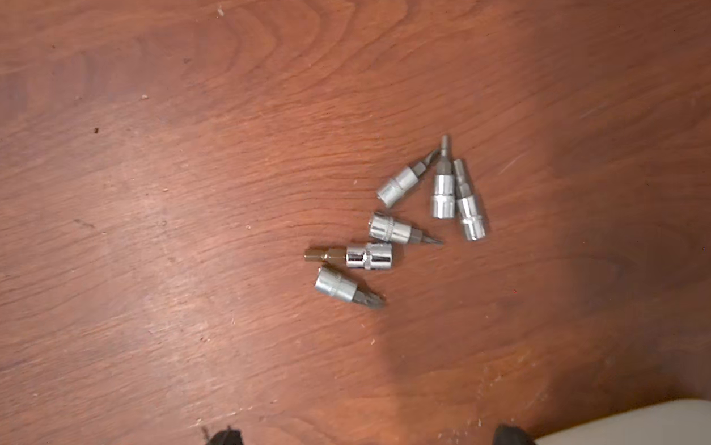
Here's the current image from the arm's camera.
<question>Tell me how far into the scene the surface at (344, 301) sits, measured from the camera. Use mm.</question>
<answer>174 mm or so.</answer>
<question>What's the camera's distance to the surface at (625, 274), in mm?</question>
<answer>It's roughly 179 mm from the lens.</answer>
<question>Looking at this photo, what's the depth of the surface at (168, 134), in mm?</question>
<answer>162 mm from the camera.</answer>
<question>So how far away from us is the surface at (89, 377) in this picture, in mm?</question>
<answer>It's 173 mm away.</answer>
